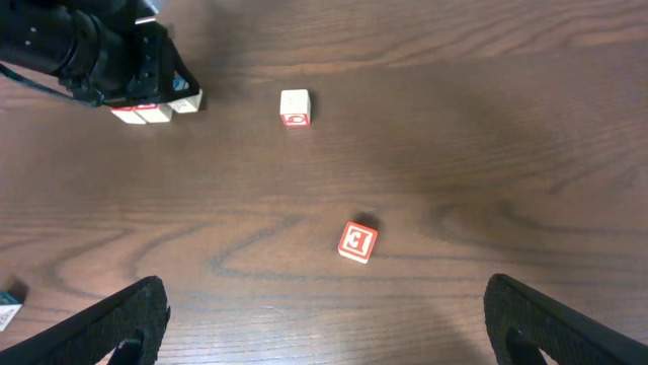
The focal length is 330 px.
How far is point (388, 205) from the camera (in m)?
0.351
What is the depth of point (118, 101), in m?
0.316
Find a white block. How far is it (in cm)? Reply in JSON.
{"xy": [156, 113], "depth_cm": 39.2}
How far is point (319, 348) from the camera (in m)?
0.313
